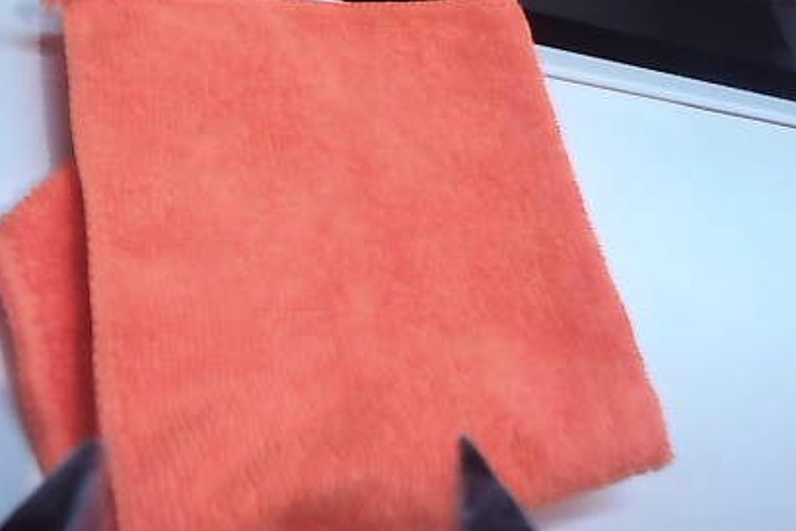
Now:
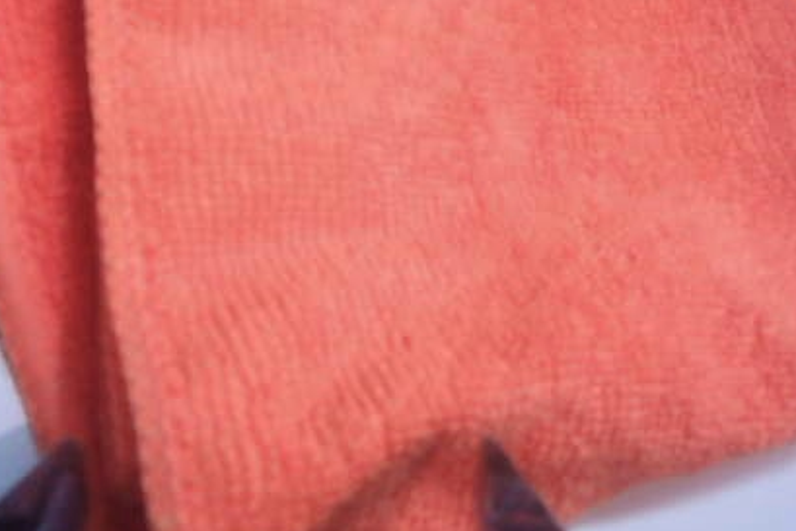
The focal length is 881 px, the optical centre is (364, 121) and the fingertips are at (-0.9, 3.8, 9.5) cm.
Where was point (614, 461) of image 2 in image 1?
[412, 519]
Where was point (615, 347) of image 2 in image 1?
[411, 445]
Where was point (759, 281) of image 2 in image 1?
[522, 396]
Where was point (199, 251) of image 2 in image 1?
[153, 396]
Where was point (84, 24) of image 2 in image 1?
[87, 258]
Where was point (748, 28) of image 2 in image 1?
[533, 215]
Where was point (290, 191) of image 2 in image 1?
[211, 353]
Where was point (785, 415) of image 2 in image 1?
[533, 487]
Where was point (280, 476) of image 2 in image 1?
[196, 528]
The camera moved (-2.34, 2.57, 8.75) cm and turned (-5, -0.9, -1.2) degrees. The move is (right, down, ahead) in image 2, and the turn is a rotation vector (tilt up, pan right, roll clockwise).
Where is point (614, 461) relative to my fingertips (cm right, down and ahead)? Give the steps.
Match in image 1: (412, 519)
Lens distortion: small
With the camera's turn undone = (412, 519) rotated by (5, 0.9, 1.2) degrees = (417, 431)
Parallax in x = 417 − 614 = -197 px
Pixels from centre = 417 − 364 = 53 px
Depth = (focal length × move right − pixels from centre × move ahead) / parallax = (881 × (-2.34) − 53 × 8.75) / (-197) = (-2061.54 − 463.75) / (-197) = -2525.29 / (-197) = 12.8 cm
Right of the camera = (x − centre x) × depth / focal length = (614 − 364) × 12.8 / 881 = 3.6 cm
Down from the camera = (y − centre y) × depth / focal length = (461 − 121) × 12.8 / 881 = 4.9 cm
Offset = (right, down, depth) − fingertips = (3.6, 4.9, 12.8) − (-0.9, 3.8, 9.5) = (4.5, 1.1, 3.3) cm
Between the fingers? no
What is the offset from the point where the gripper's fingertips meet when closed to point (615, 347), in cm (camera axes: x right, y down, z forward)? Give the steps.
Match in image 1: (411, 445)
Lens distortion: small
With the camera's turn undone = (411, 445) rotated by (5, 0.9, 1.2) degrees = (418, 361)
Parallax in x = 418 − 615 = -197 px
Pixels from centre = 418 − 364 = 54 px
Depth = (focal length × move right − pixels from centre × move ahead) / parallax = (881 × (-2.34) − 54 × 8.75) / (-197) = (-2061.54 − 472.5) / (-197) = -2534.04 / (-197) = 12.9 cm
Right of the camera = (x − centre x) × depth / focal length = (615 − 364) × 12.9 / 881 = 3.7 cm
Down from the camera = (y − centre y) × depth / focal length = (347 − 121) × 12.9 / 881 = 3.3 cm
Offset = (right, down, depth) − fingertips = (3.7, 3.3, 12.9) − (-0.9, 3.8, 9.5) = (4.6, -0.5, 3.4) cm
Between the fingers? no
